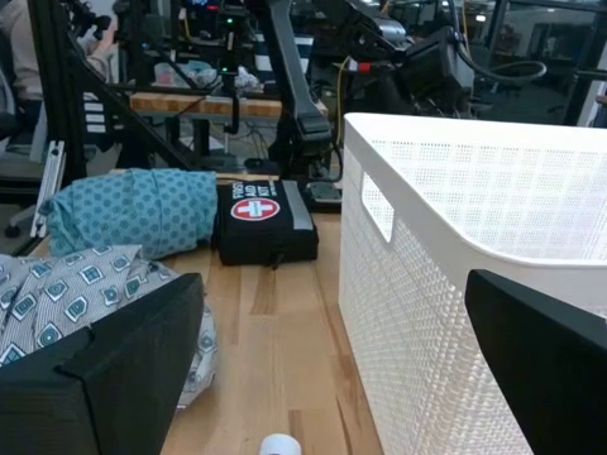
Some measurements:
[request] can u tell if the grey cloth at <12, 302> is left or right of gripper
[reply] left
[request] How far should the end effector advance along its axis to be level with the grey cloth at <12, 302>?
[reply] about 16.3 cm
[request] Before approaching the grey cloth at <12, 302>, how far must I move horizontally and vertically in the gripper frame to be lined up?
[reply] left 22.6 cm; down 10.2 cm
